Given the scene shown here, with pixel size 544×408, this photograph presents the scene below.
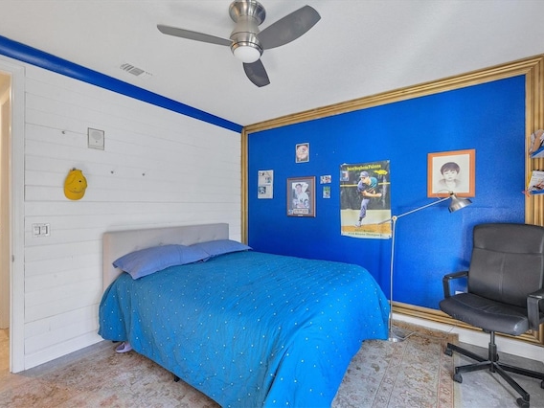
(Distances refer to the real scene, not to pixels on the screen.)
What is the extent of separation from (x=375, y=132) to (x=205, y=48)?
206 centimetres

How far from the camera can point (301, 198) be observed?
3.67 meters

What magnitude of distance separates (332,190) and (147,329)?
2.52m

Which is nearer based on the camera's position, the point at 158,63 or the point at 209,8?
the point at 209,8

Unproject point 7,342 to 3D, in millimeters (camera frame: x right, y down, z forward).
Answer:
(-2581, 1353, 2602)

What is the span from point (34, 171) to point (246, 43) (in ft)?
6.84

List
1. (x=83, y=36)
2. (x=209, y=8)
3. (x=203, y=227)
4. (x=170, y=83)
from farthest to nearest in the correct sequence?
(x=203, y=227), (x=170, y=83), (x=83, y=36), (x=209, y=8)

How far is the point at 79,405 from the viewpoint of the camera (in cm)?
177

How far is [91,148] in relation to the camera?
260 cm

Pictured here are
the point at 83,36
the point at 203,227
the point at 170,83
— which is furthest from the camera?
the point at 203,227

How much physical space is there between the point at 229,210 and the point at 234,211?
0.11 m

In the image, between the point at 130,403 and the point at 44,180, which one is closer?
the point at 130,403

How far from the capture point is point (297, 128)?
3713mm

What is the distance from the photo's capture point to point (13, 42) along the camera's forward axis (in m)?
2.16

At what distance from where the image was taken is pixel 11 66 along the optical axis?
7.09ft

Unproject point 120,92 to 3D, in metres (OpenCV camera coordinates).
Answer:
(-1.61, -1.19, 2.80)

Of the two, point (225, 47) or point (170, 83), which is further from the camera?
point (170, 83)

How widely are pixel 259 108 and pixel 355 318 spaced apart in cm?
280

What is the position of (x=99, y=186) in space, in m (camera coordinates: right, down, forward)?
(-1.73, -0.18, 2.64)

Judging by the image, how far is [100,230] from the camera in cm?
264

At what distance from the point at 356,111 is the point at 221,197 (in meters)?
2.23

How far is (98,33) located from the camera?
2042 mm

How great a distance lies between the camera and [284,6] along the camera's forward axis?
5.55 feet
